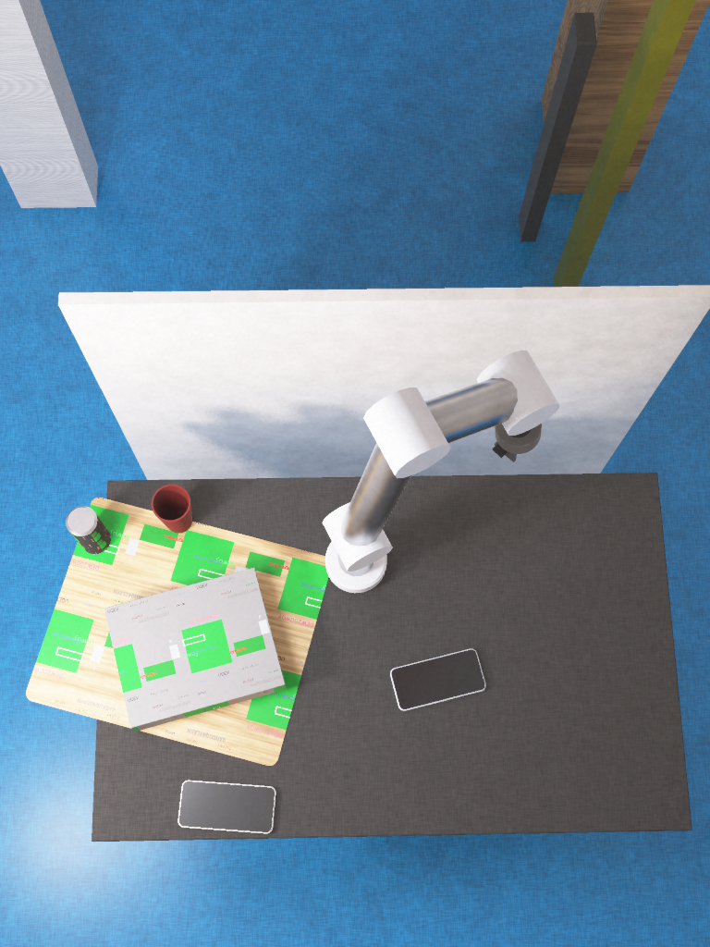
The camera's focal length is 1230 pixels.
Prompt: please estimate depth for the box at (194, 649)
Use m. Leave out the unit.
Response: 2.07

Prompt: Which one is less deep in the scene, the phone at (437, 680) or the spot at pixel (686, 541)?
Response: phone at (437, 680)

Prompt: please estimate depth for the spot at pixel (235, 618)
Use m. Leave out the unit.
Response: 2.08

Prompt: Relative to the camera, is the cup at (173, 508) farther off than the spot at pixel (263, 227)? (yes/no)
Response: no

